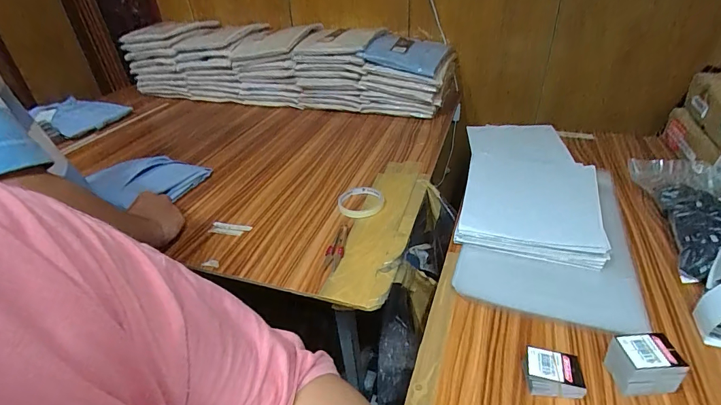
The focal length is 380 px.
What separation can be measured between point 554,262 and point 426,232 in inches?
12.36

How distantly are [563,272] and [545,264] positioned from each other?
0.026 meters

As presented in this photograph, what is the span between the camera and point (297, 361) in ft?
0.978

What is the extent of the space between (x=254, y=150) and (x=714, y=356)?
0.958m

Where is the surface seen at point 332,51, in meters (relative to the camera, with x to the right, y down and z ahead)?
(-0.077, -0.410, 1.026)

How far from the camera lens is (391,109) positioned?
3.582 feet

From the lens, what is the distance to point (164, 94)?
1304 mm

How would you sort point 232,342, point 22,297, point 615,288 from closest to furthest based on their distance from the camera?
point 22,297 < point 232,342 < point 615,288

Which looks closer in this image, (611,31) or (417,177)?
(417,177)

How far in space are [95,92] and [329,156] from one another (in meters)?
1.607

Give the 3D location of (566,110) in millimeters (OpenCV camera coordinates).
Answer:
(667, -298, 1224)

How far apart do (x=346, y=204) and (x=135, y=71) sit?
1.039 m

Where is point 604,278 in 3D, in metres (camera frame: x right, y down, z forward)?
(0.343, 0.107, 0.532)

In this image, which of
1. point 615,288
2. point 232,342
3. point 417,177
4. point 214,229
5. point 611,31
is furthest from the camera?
point 611,31

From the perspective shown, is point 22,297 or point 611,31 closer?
point 22,297

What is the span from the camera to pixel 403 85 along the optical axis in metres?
1.044

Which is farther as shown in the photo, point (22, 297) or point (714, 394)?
point (714, 394)

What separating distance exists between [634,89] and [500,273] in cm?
91.3

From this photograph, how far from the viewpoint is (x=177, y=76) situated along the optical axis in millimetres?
1256

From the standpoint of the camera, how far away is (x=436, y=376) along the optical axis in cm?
42.5

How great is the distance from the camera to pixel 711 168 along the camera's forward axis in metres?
0.662

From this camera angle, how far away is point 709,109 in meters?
0.717

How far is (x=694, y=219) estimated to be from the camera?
0.540 meters
